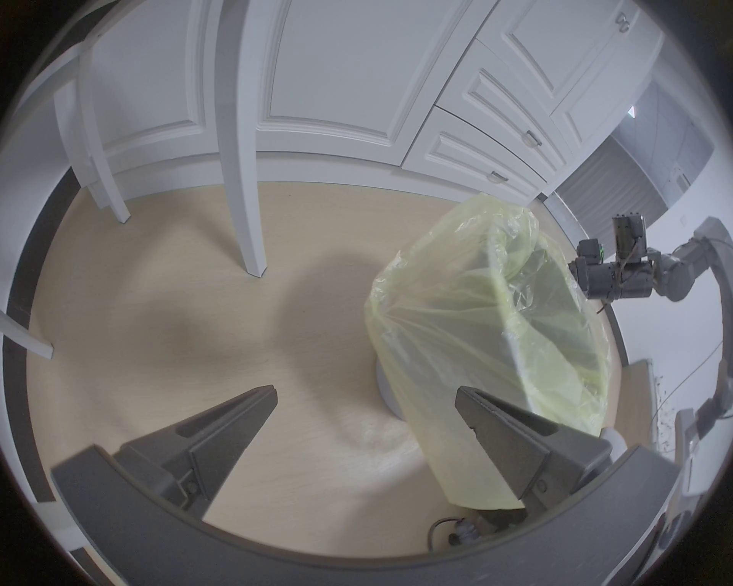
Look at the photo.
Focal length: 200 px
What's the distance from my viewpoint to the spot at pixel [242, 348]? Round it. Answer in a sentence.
The spot at pixel [242, 348] sits 25 cm from the camera.

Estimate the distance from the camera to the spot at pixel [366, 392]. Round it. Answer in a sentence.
The scene depth at the spot at pixel [366, 392] is 28 cm.

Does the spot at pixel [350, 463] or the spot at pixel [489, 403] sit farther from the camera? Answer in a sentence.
Comparing the spot at pixel [489, 403] and the spot at pixel [350, 463], the more distant object is the spot at pixel [350, 463].

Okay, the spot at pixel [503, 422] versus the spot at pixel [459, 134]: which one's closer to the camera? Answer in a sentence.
Of the spot at pixel [503, 422] and the spot at pixel [459, 134], the camera is closer to the spot at pixel [503, 422].

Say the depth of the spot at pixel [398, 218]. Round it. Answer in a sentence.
Along the camera's viewing axis, the spot at pixel [398, 218] is 50 cm out.

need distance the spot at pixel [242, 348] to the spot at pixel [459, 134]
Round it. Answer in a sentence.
Measured in 3D, the distance from the spot at pixel [242, 348] to the spot at pixel [459, 134] is 66 cm.

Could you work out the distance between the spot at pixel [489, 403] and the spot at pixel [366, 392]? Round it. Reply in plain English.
Straight-line distance, the spot at pixel [489, 403] to the spot at pixel [366, 392]: 24 cm.

